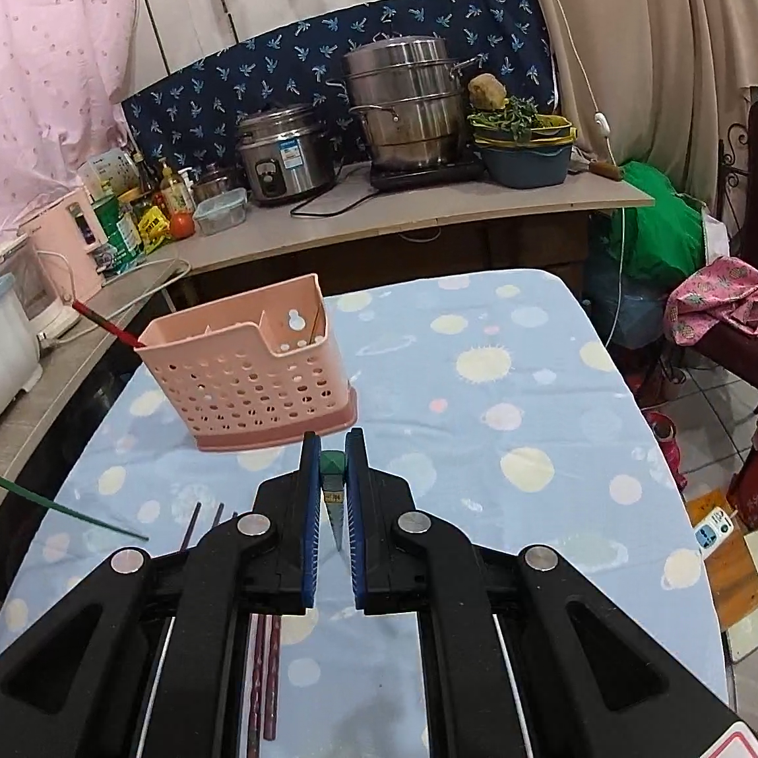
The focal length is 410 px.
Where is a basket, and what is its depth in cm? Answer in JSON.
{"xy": [249, 369], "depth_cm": 36.1}
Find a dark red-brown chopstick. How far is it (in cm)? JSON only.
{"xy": [274, 679], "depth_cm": 21.7}
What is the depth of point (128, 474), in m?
0.428
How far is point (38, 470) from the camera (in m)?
0.703
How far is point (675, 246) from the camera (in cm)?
71.0
